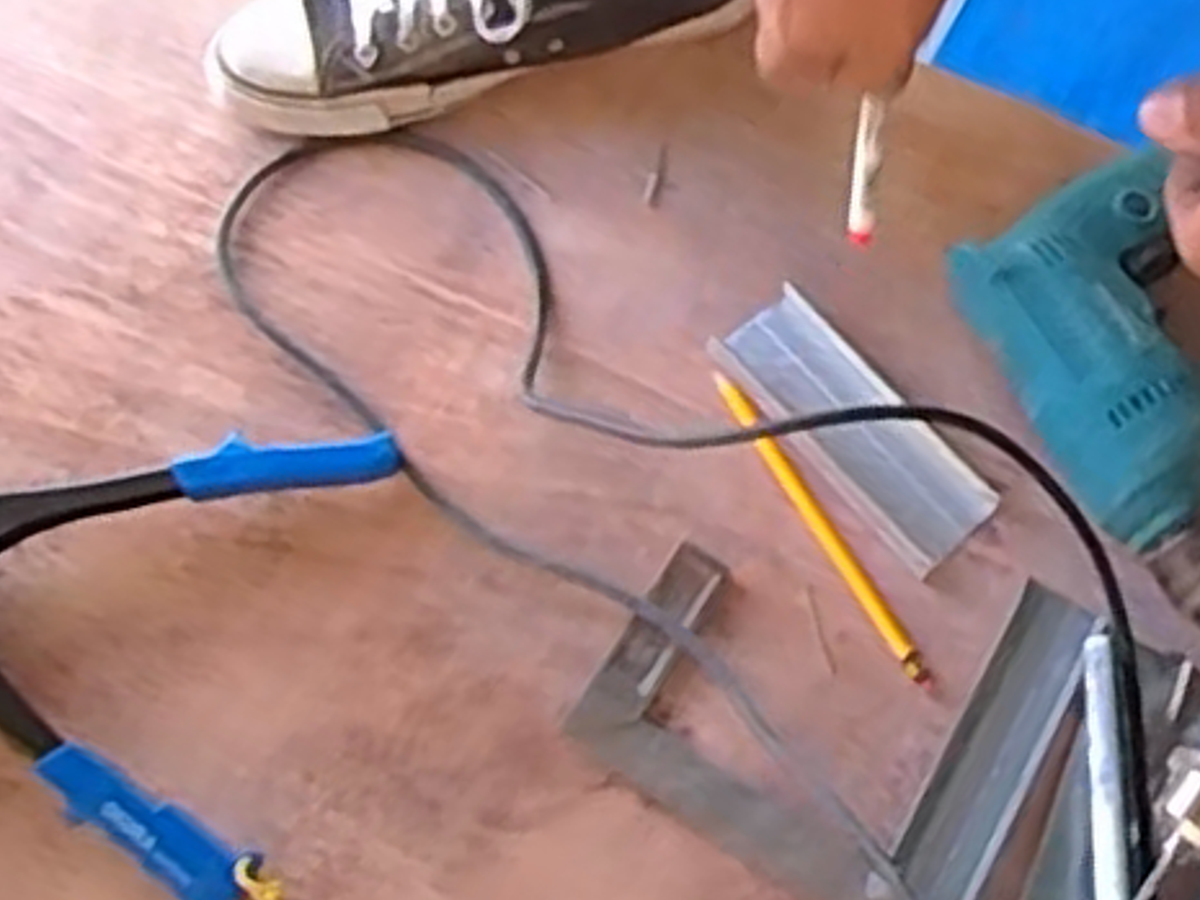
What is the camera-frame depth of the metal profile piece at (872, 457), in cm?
73.8
